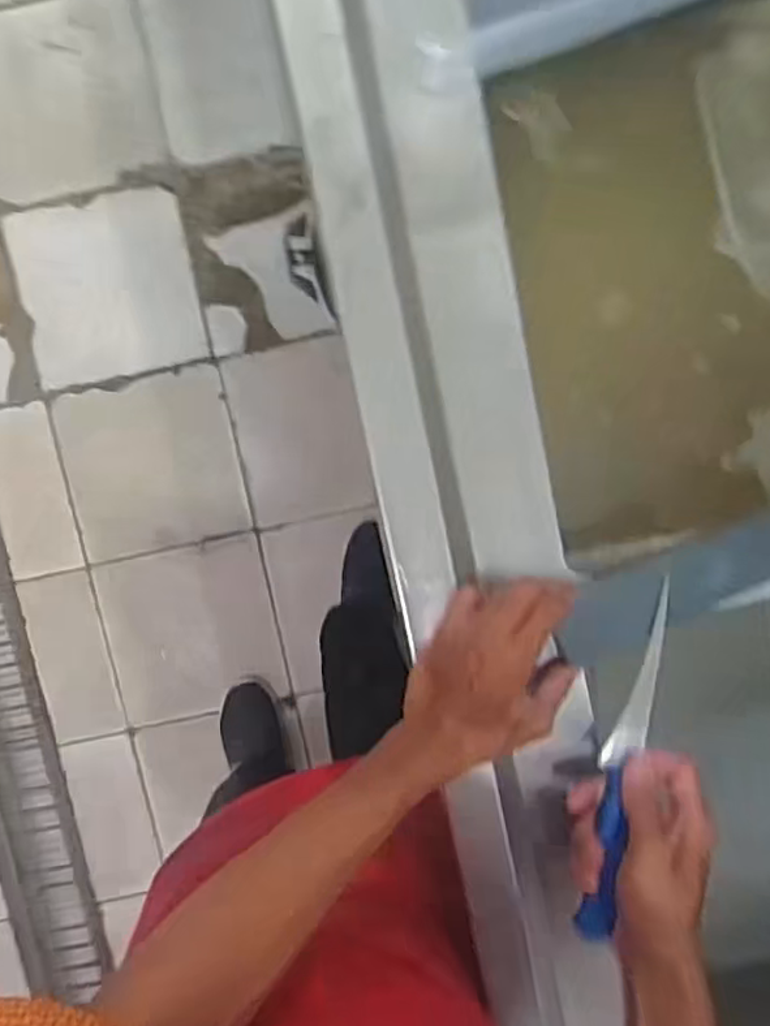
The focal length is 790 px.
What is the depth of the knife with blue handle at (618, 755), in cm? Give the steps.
Endpoints: (665, 578), (601, 941)
Real span ≈ 24.9 cm
Span in pixels = √((665 − 601)² + (941 − 578)²) = 369 px
Distance from the camera = focal length × real span / span in pixels = 790 × 24.9 / 369 = 53.3 cm
